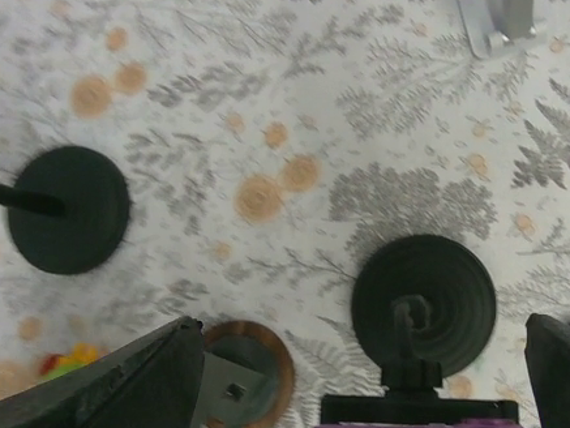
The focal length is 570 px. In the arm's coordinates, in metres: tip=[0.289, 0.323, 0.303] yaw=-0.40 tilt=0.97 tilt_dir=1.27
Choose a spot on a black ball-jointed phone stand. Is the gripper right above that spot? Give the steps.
Black ball-jointed phone stand: at (67, 198)
Going straight down, the gripper lands at: (402, 322)
Offset right in the picture ≈ -0.297 m
Offset up in the picture ≈ 0.098 m
Picture right, in the arm's axes = (cos(yaw), sin(yaw)) = (cos(-0.40), sin(-0.40)) = (0.921, -0.389)
Picture up, in the arm's axes = (-sin(yaw), cos(yaw)) = (0.389, 0.921)
Move = offset right × picture right + offset up × picture up = -0.297 × (0.921, -0.389) + 0.098 × (0.389, 0.921) = (-0.235, 0.206) m
Target = tip + move = (0.289, 0.323) + (-0.235, 0.206) = (0.054, 0.529) m
Distance to move = √((-0.235)² + 0.206²) = 0.313 m
Lined up (within 0.02 m)? 0.313 ≥ 0.02, so no
